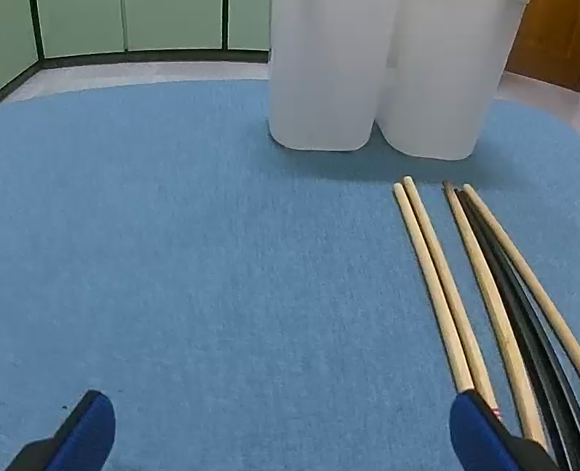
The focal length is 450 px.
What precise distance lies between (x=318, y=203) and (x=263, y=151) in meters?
0.059

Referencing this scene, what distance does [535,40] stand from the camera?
2.196 m

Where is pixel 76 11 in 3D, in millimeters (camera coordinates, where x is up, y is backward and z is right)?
(1063, -1714, -969)

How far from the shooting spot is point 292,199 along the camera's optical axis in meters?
0.235

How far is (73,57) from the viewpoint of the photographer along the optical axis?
1866 millimetres

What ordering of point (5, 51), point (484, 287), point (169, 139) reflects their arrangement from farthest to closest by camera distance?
point (5, 51) → point (169, 139) → point (484, 287)

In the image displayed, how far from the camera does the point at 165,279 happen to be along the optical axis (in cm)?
18.6

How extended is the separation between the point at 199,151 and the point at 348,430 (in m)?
0.190

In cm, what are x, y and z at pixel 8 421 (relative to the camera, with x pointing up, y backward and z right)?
(-6.4, -12.7, -10.2)

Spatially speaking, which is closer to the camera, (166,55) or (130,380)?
(130,380)

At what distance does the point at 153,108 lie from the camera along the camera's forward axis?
314mm

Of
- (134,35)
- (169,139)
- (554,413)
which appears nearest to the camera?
(554,413)

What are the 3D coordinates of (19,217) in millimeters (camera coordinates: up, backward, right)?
(13, -213, -147)

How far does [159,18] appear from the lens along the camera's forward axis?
176.6 cm

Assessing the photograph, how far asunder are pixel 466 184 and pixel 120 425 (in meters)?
0.227

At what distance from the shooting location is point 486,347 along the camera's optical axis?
0.552 feet

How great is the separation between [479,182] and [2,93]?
6.519ft

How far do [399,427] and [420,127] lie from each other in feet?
0.632

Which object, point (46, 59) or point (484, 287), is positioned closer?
point (484, 287)

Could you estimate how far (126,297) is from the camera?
0.580ft

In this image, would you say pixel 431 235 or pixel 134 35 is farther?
pixel 134 35

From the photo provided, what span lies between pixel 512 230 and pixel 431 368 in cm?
11.7

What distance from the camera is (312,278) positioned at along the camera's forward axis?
0.192 metres
